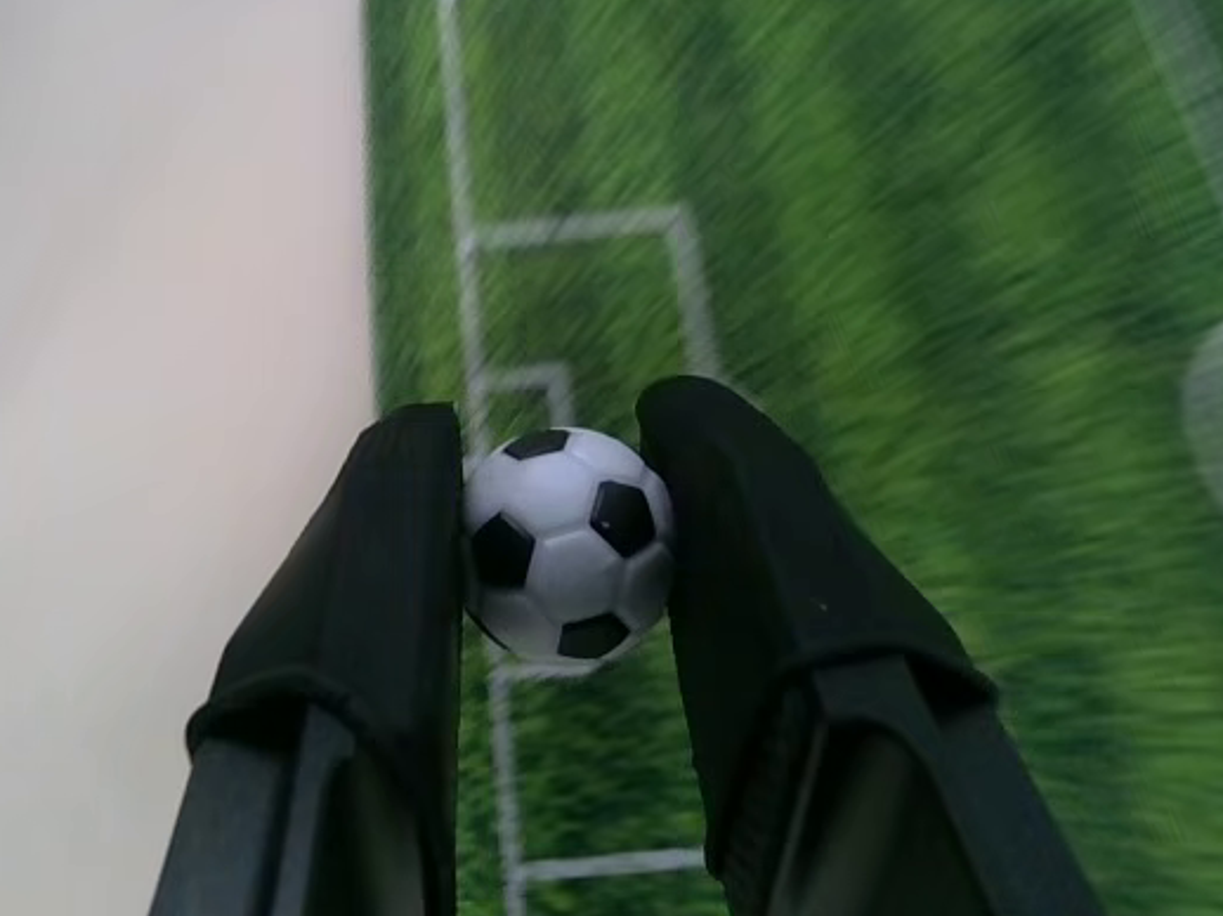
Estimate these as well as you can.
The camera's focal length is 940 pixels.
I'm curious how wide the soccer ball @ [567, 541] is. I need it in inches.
Looks like 0.7 in.
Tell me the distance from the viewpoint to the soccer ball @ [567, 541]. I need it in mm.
About 80 mm.
